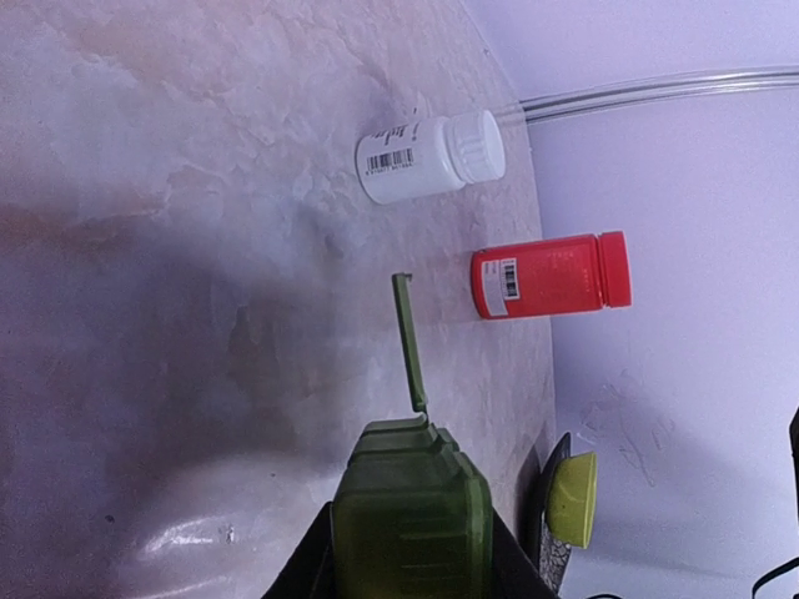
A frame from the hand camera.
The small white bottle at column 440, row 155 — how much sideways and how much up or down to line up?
right: 1.5 cm and up: 6.5 cm
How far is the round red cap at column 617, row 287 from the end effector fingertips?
22.0 cm
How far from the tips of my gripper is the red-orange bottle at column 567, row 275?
21.3 cm
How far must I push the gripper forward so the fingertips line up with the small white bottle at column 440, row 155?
11.1 cm
